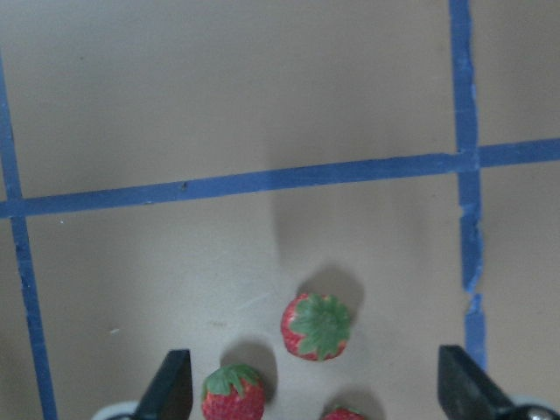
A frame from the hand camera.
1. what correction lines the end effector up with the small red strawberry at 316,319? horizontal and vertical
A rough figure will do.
Right: 3 millimetres, then up: 8 millimetres
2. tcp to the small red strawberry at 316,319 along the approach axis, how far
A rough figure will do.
Around 20 millimetres
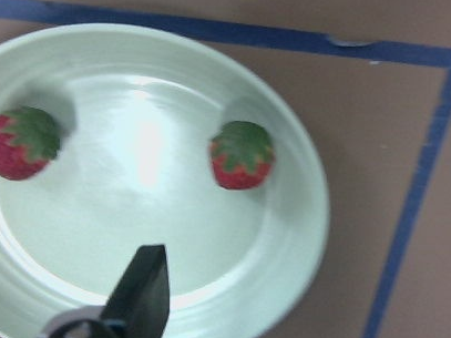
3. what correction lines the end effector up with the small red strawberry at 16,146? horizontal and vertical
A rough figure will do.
Left: 125 millimetres, then up: 18 millimetres
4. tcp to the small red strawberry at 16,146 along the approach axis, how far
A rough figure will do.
Around 60 millimetres
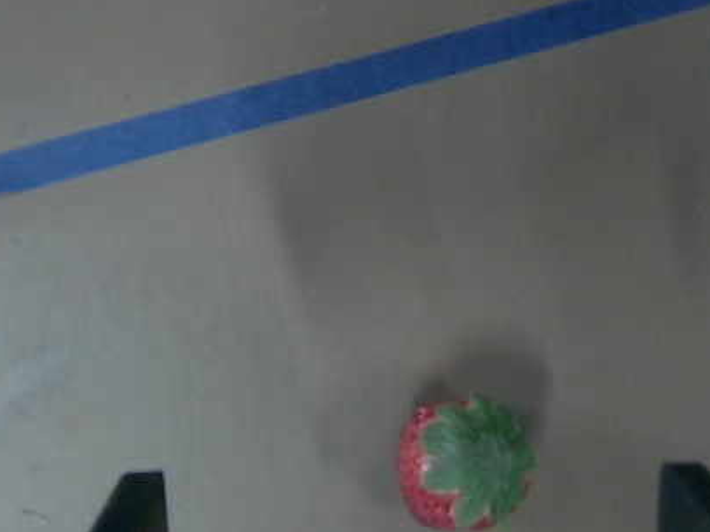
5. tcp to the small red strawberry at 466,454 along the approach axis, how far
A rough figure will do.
Around 23 millimetres
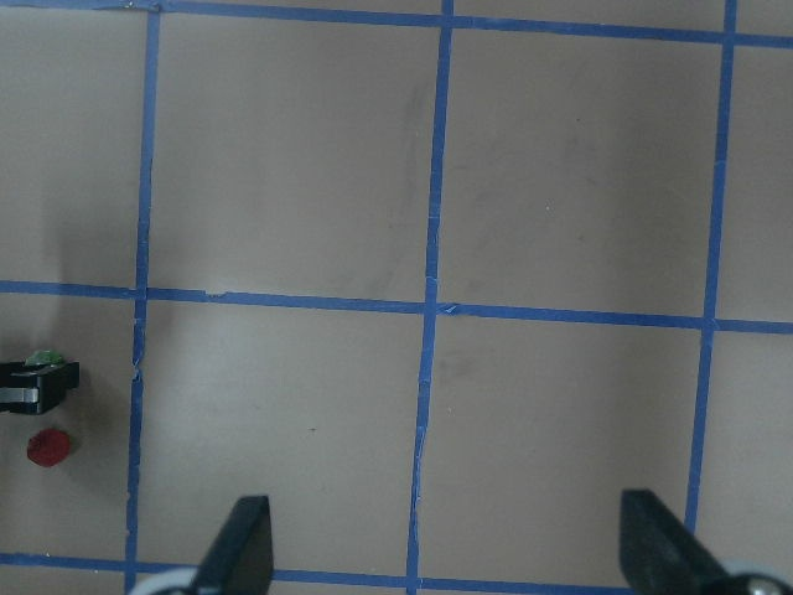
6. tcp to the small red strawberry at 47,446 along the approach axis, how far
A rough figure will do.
Around 298 millimetres
